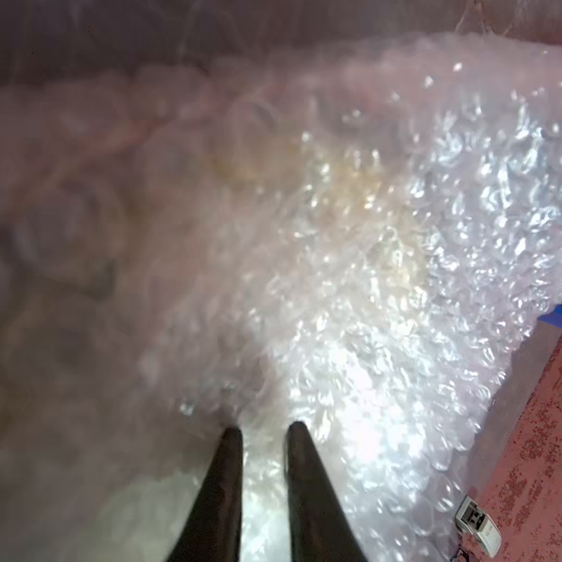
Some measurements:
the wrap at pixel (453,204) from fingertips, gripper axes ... Right by 5.4 centimetres, up by 4.7 centimetres and forward by 3.6 centimetres
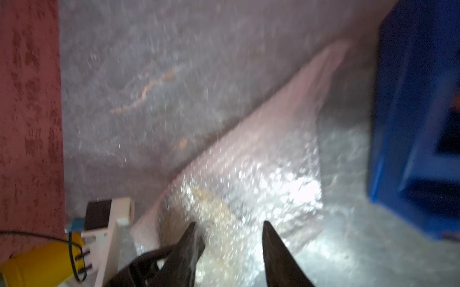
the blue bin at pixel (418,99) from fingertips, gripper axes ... Right by 11.1 centimetres, up by 6.6 centimetres and forward by 3.2 centimetres
